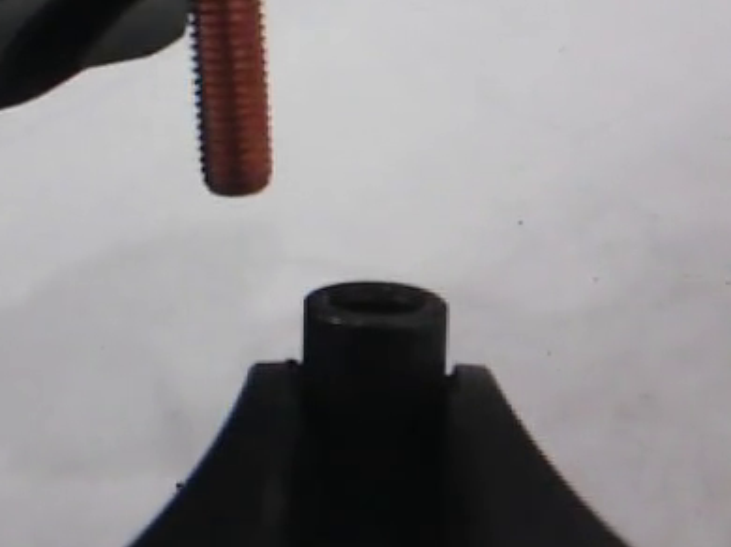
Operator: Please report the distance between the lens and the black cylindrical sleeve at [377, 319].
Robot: Close to 109 millimeters.
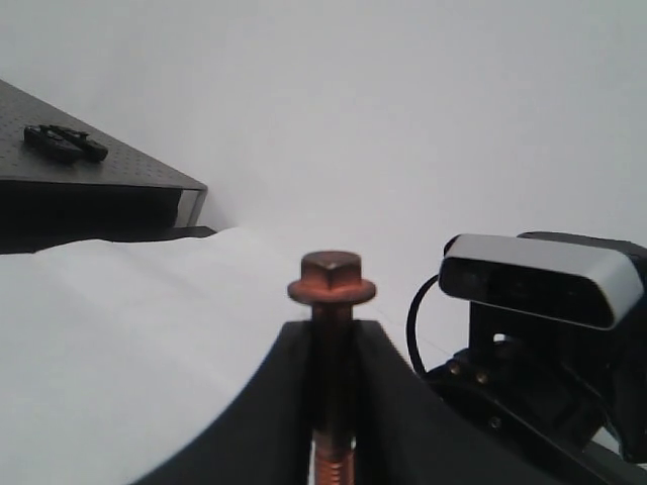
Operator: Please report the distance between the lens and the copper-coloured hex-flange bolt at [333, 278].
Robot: Close to 104 millimeters.
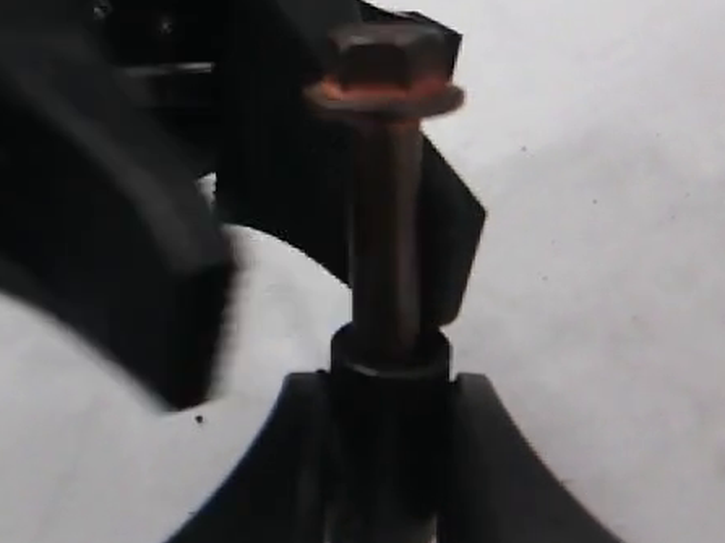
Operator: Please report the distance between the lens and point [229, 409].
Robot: Close to 283 millimeters.
